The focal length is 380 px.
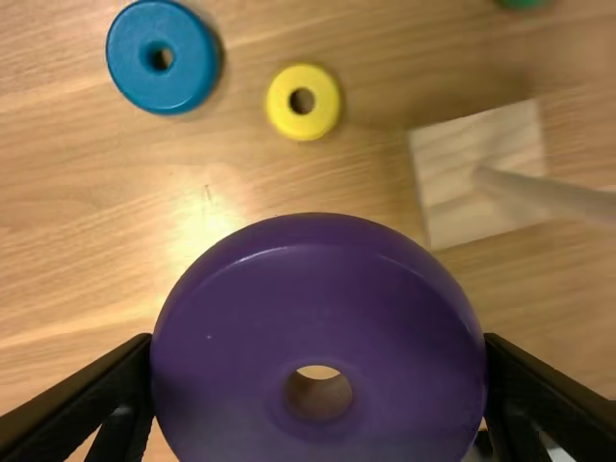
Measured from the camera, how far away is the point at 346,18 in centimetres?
24.1

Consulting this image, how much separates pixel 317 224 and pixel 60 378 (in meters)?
0.33

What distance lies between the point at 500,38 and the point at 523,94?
4.1 centimetres

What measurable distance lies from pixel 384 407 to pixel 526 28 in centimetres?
26.9

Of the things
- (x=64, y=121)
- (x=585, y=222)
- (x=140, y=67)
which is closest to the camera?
(x=140, y=67)

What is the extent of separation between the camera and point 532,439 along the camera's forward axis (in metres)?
0.07

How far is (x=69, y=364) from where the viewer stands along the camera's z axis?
0.30 m

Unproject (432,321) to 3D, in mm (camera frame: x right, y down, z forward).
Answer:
(24, 18, 74)

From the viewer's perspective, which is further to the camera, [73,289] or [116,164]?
[73,289]

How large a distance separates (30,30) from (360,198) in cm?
24.0

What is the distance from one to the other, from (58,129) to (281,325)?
10.16 inches

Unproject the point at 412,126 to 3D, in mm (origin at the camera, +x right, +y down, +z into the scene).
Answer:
(70, -71, 259)

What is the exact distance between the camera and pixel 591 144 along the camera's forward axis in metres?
0.27

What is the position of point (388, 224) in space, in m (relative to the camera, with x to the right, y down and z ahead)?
(0.056, -0.003, 0.275)

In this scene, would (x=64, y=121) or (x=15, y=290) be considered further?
(x=15, y=290)

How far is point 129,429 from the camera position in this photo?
7.0cm

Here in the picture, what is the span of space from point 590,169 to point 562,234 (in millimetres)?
50

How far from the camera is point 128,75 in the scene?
0.745 ft

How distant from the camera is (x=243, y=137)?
25.8cm

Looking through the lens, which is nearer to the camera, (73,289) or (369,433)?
(369,433)

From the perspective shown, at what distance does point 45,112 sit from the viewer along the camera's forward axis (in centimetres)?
25.0

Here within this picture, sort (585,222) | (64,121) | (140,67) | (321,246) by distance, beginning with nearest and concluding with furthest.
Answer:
(321,246) < (140,67) < (64,121) < (585,222)

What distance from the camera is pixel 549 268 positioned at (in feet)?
0.94
